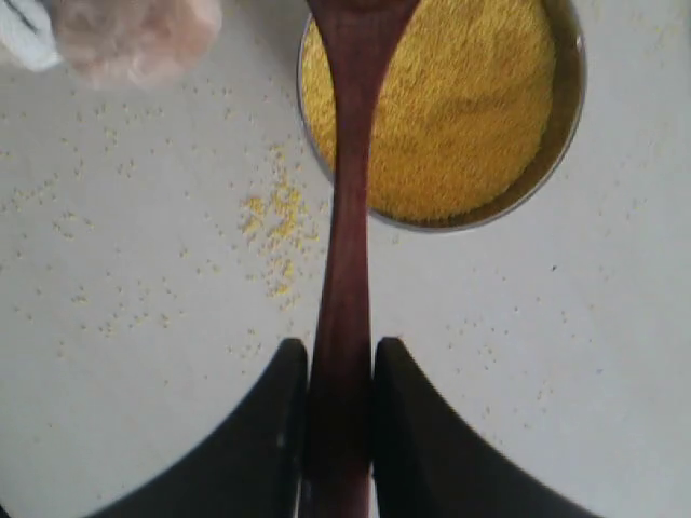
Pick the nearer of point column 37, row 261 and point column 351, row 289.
point column 351, row 289
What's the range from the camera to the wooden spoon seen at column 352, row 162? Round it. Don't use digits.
eleven centimetres
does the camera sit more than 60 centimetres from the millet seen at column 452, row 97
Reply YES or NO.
NO
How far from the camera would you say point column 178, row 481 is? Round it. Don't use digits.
seven centimetres
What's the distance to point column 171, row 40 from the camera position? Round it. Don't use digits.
fifteen centimetres
